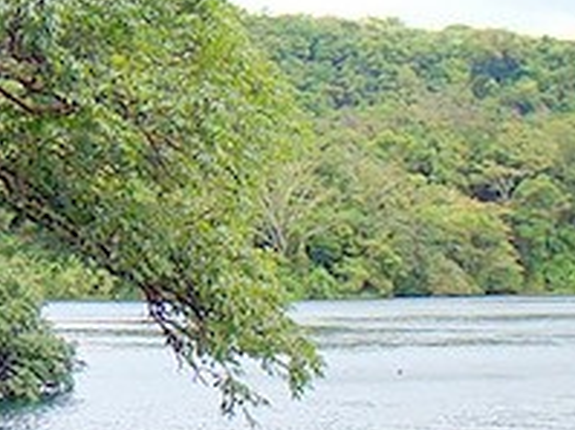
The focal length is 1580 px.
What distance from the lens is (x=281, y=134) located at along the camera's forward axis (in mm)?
15058

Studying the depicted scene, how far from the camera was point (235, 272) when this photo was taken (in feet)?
44.5

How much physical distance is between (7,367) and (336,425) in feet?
24.9

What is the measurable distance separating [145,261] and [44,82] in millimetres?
1766

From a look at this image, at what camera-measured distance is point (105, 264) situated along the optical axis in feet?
43.6

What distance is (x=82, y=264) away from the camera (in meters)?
13.7

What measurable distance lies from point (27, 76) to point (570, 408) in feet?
71.3

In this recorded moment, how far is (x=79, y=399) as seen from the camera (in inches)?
1311

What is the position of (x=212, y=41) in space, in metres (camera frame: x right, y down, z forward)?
(-0.67, -1.54, 14.14)

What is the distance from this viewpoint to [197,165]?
12.9 meters

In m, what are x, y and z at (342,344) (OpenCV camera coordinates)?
(1.76, 4.23, 51.65)

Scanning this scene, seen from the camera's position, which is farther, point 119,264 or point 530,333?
point 530,333

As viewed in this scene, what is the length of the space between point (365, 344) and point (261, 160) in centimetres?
3765

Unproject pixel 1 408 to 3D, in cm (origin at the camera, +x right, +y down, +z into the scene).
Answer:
(-565, 383, 3074)

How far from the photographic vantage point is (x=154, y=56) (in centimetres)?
1356

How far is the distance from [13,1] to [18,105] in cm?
95

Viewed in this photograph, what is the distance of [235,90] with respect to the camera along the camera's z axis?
1396 cm

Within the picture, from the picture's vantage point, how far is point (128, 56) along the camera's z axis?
12965 millimetres

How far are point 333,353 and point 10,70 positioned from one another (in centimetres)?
3572
